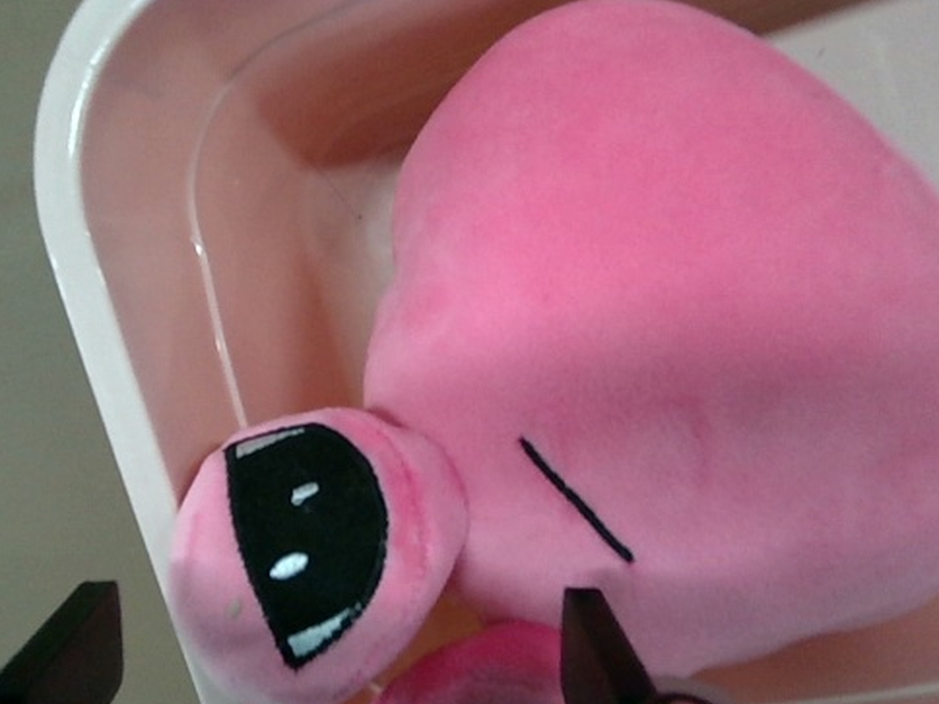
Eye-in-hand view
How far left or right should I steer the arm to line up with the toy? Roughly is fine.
right 7 cm
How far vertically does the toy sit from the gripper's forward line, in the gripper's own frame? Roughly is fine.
up 5 cm
